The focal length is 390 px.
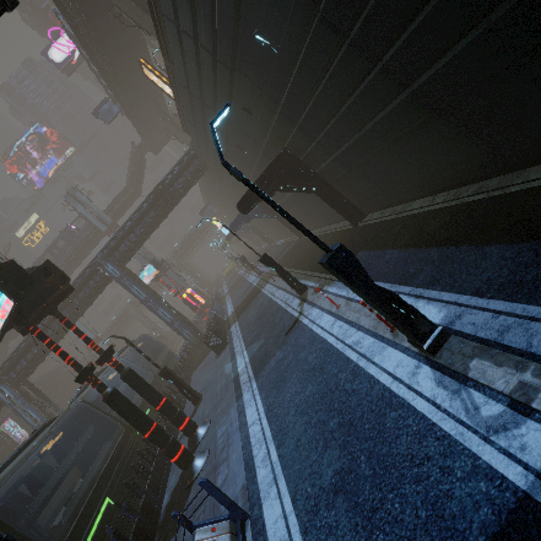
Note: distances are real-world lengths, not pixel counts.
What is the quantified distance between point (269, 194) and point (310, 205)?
6774mm

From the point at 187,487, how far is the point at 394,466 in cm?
900

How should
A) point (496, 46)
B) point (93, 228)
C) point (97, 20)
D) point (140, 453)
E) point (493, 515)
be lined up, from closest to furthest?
point (493, 515)
point (496, 46)
point (140, 453)
point (97, 20)
point (93, 228)

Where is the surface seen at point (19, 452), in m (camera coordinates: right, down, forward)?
(-9.29, 6.67, 14.29)

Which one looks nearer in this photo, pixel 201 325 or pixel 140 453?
pixel 140 453

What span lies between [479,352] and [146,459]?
558 inches

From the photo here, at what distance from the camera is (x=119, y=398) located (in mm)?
13116

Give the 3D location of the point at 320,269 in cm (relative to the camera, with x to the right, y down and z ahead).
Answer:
(226, -12, 1865)

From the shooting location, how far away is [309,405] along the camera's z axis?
32.8 ft

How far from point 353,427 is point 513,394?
3138 millimetres

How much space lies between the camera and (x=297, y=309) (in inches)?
673

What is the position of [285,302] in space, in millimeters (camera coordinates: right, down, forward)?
(658, 1527, 20001)

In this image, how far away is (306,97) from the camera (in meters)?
12.7

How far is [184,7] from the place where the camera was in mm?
12636

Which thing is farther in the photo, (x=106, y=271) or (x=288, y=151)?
(x=106, y=271)

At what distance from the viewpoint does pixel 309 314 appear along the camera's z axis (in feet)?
49.7

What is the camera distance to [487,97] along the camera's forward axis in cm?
833

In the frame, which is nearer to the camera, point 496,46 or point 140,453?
point 496,46

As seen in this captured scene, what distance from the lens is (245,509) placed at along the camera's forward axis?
29.8 ft

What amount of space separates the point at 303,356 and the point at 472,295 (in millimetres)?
6072

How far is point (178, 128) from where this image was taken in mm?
49763

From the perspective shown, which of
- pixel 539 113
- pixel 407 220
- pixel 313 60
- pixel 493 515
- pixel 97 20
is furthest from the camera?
pixel 97 20

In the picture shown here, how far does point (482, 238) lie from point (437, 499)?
540 centimetres
